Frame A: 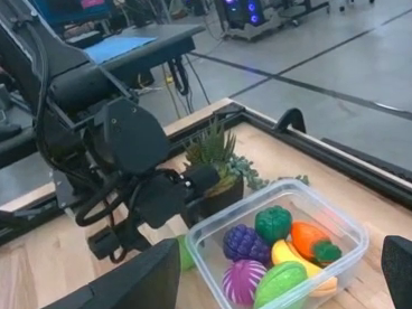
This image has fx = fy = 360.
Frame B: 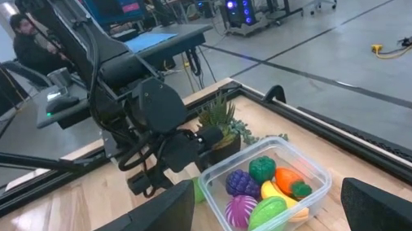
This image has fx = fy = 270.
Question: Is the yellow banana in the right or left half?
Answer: right

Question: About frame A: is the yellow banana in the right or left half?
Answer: right

